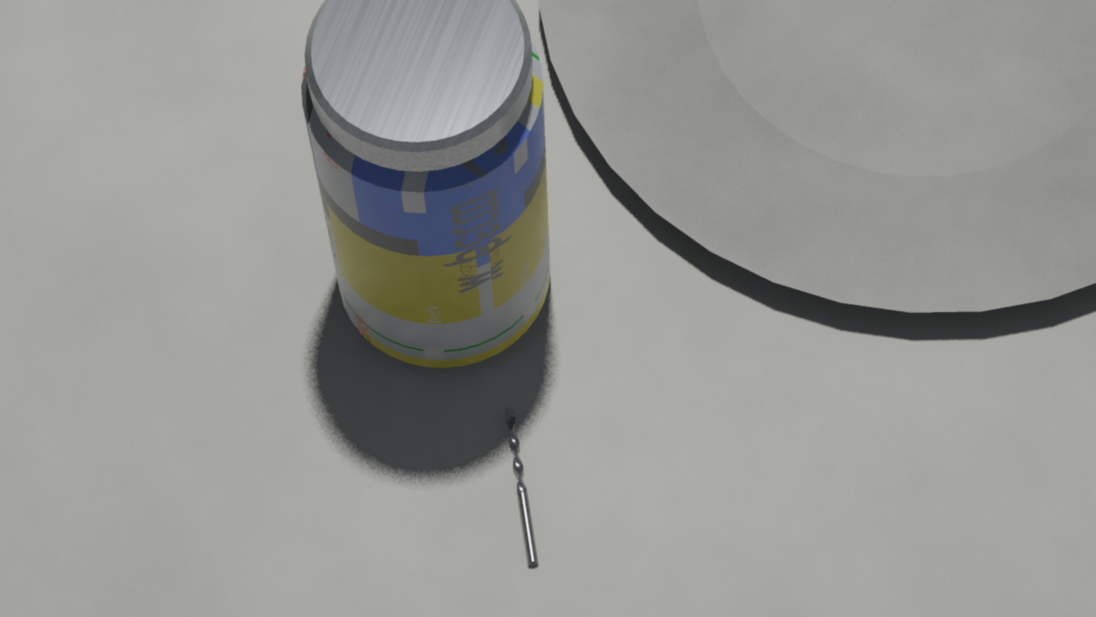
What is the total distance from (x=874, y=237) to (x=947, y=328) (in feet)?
0.121

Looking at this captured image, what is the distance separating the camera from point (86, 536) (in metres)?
0.831

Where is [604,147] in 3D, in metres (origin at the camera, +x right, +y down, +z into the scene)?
(0.018, -0.052, 0.870)

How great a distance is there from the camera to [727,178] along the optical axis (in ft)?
2.847

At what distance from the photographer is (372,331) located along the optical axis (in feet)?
2.756

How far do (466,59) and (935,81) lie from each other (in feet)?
0.709

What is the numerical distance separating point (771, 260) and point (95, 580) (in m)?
0.233

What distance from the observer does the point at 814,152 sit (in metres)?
0.879

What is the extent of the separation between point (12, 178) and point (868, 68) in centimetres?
28.4

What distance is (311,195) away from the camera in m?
0.881

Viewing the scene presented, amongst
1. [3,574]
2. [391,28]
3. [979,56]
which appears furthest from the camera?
[979,56]

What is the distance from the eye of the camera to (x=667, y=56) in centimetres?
89.0

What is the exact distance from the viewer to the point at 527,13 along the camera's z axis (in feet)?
2.982

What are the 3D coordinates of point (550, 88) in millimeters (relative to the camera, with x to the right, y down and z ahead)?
(1, -73, 896)

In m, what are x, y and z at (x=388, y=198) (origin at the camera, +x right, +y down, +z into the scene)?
(-0.044, -0.030, 0.746)

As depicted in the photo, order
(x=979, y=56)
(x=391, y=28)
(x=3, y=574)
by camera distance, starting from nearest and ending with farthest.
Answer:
(x=391, y=28), (x=3, y=574), (x=979, y=56)

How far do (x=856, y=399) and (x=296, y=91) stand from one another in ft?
0.699

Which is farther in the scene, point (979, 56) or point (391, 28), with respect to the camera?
point (979, 56)

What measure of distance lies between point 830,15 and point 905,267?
10.0cm

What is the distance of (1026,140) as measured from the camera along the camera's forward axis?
880mm

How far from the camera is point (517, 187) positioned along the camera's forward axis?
764 mm

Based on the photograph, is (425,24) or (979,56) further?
(979,56)

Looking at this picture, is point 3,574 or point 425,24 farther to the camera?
point 3,574
